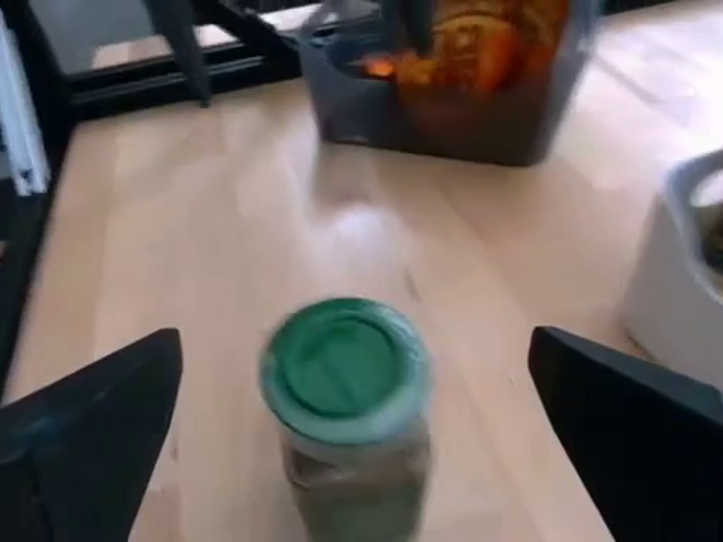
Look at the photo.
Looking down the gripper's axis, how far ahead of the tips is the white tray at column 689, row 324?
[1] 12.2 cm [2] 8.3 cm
[2] 8.3 cm
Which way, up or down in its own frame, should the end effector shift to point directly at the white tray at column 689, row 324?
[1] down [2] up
[1] down
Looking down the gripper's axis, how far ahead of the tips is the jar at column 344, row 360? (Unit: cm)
1.7 cm
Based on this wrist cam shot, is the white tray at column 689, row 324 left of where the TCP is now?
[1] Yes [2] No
[2] No
